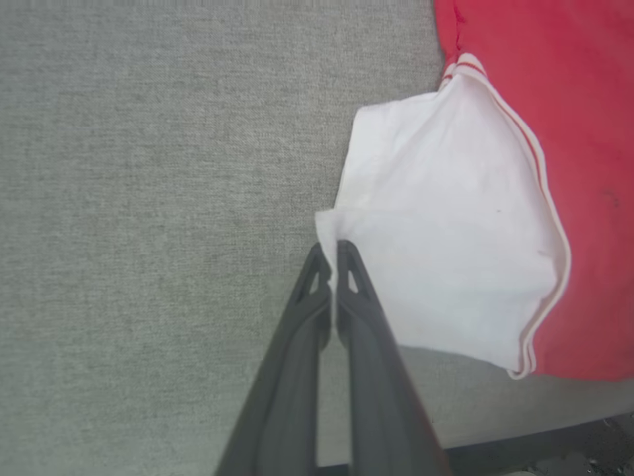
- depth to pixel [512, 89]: 16.1cm
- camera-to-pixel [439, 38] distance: 16.0cm
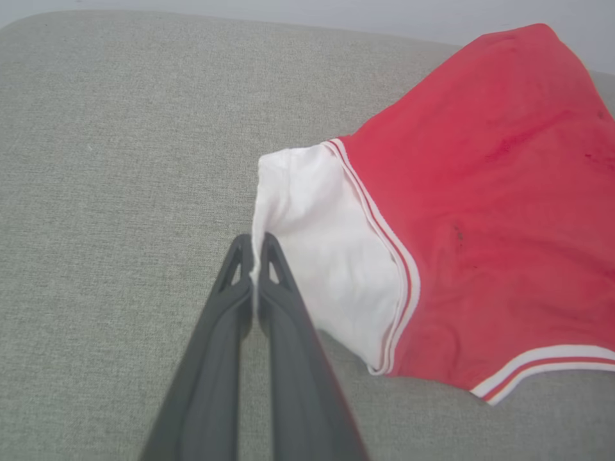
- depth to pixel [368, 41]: 38.3cm
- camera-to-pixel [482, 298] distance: 22.1cm
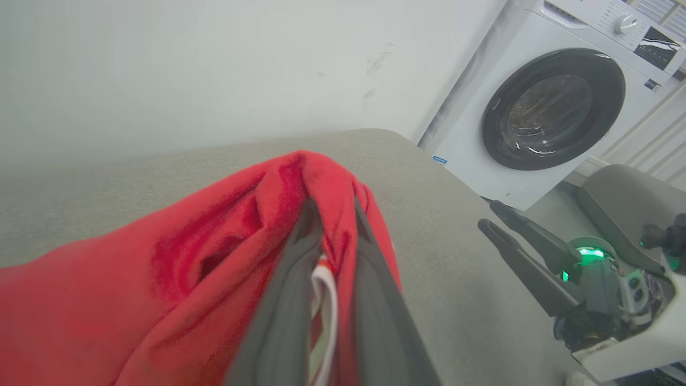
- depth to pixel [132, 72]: 39.2cm
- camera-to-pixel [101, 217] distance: 25.5cm
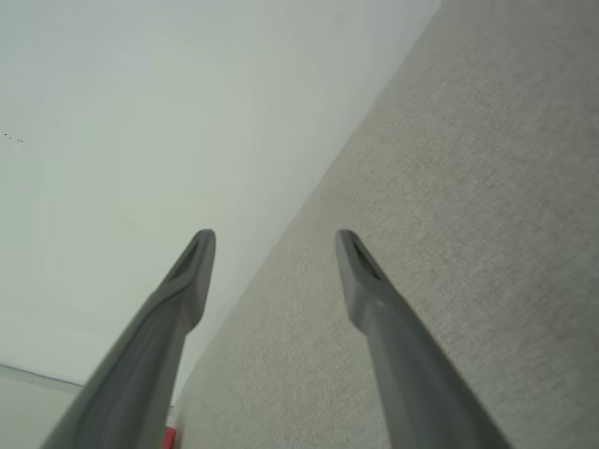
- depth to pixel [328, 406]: 23.1cm
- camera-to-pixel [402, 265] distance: 22.5cm
